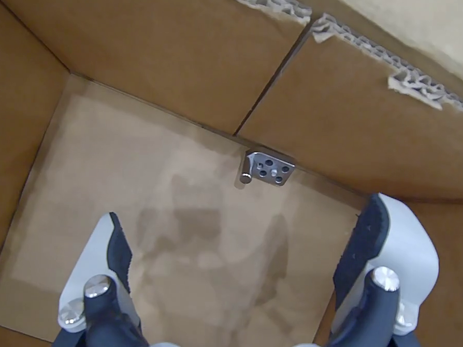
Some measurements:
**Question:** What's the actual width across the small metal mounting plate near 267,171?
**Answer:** about 2.7 centimeters

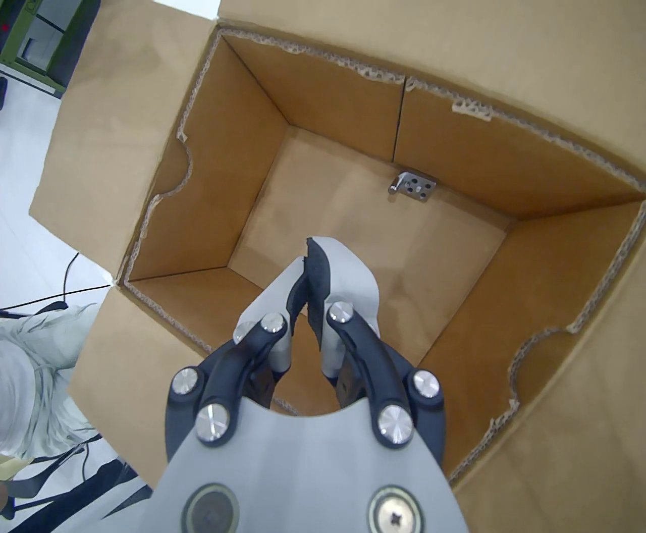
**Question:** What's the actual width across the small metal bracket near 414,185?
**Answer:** about 2.6 centimeters

